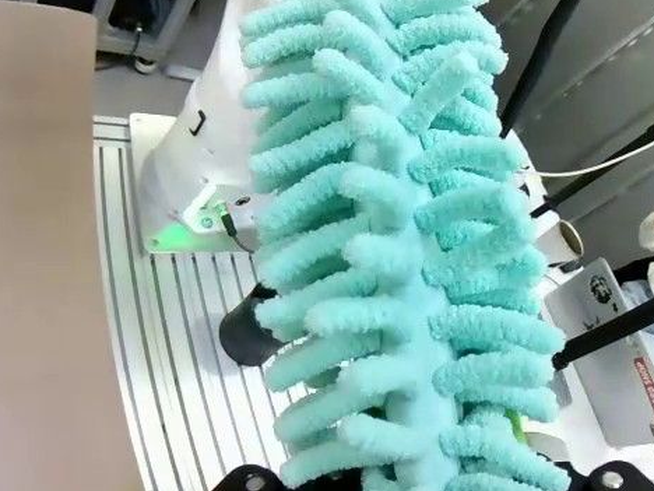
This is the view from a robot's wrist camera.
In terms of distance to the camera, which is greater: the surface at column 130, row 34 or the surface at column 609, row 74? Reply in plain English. The surface at column 609, row 74 is further away.
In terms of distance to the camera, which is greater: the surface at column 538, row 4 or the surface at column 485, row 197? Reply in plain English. The surface at column 538, row 4 is further away.
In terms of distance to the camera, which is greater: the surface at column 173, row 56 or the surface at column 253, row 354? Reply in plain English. The surface at column 173, row 56 is further away.
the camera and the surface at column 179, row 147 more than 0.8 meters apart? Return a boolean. false
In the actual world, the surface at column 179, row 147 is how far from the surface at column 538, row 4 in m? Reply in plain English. ~2.39 meters
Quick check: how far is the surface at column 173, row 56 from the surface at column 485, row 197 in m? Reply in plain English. That's roughly 1.91 meters.
